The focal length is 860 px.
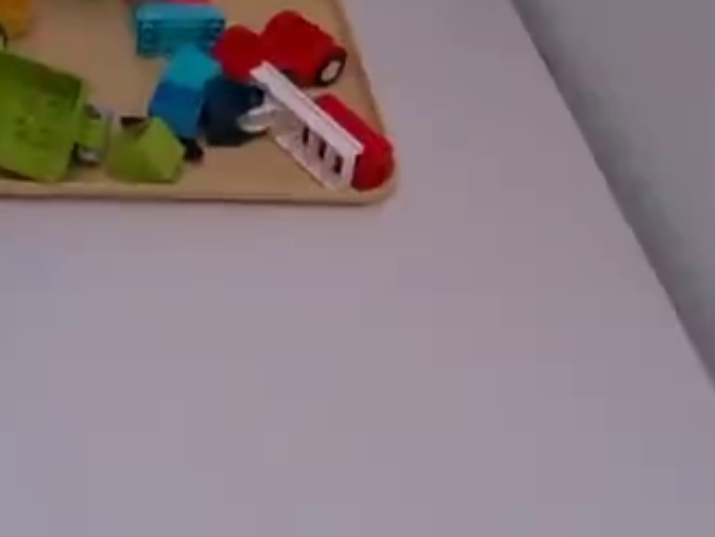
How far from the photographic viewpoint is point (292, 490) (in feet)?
1.335

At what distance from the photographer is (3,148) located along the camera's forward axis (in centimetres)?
48.2

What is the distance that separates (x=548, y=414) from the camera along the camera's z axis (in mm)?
474

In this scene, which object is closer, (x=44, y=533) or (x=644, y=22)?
(x=44, y=533)

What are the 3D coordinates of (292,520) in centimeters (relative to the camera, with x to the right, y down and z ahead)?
(-3.0, 11.6, 39.7)

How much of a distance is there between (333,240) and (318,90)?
0.486 ft

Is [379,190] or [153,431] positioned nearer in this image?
[153,431]

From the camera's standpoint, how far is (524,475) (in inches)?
17.47

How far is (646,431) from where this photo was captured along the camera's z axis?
48.2 cm

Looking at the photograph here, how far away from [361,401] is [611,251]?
0.752 ft

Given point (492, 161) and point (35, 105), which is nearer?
point (35, 105)

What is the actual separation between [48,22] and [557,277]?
1.313 feet

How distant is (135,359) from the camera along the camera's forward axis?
0.435 m

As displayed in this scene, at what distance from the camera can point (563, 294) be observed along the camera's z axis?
0.540 meters

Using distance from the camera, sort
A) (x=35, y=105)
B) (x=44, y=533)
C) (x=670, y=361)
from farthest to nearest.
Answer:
(x=670, y=361) → (x=35, y=105) → (x=44, y=533)

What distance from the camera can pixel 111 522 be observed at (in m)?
0.375

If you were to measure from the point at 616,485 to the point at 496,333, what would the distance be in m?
0.106

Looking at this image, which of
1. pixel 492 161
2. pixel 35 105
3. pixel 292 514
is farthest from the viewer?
pixel 492 161

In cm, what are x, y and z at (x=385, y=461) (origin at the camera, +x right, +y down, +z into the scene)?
(1.4, 9.6, 42.9)

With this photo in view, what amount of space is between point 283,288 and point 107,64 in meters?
0.225

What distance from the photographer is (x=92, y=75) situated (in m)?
0.575

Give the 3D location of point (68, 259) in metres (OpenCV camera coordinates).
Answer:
(-0.160, -0.005, 0.468)

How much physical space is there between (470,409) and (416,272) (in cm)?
9.8
